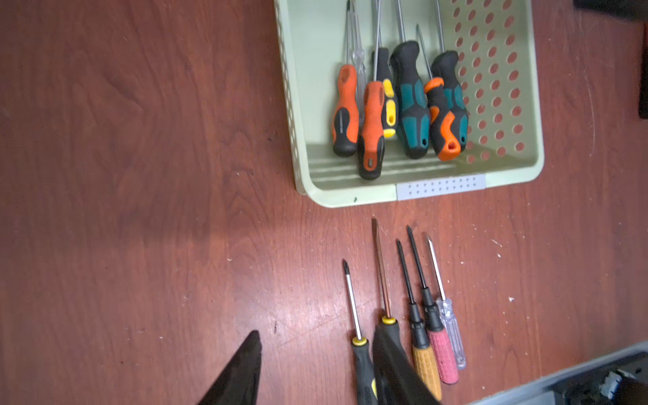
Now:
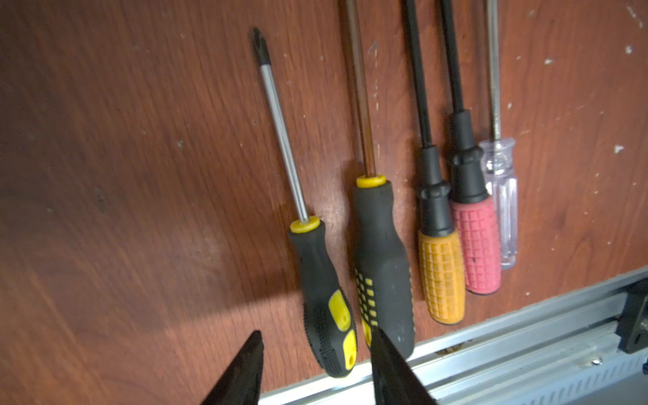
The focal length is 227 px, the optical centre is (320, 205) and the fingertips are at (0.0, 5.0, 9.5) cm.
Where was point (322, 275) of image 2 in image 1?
[367, 370]
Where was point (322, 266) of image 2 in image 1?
[367, 365]
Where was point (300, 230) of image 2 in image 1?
[357, 344]
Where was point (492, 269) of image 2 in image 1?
[451, 368]
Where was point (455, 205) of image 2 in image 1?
[428, 331]
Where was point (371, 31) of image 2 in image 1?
[386, 257]
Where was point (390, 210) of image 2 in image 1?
[398, 333]
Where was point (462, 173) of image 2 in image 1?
[429, 316]
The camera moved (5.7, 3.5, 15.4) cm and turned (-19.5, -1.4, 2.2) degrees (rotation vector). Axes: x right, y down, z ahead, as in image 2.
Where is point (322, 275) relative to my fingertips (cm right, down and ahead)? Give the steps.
In image 1: (367, 370)
Lens distortion: small
With the camera's turn undone = (367, 370) rotated by (19.5, 1.4, -2.2) degrees = (369, 271)
Parallax in x = 369 - 322 = 47 px
Pixels from centre = 369 - 320 = 49 px
Depth = (focal length * move right - pixels from centre * move ahead) / parallax = (227 * 5.7 - 49 * 15.4) / 47 = (1293.9 - 754.6) / 47 = 539.3 / 47 = 11.5 cm
Right of the camera: about 0.1 cm
Down from the camera: about 3.3 cm
From the fingertips = (right, down, depth) - fingertips = (0.1, 3.3, 11.5) - (0.0, 5.0, 9.5) = (0.1, -1.7, 2.0) cm
Between the fingers? no
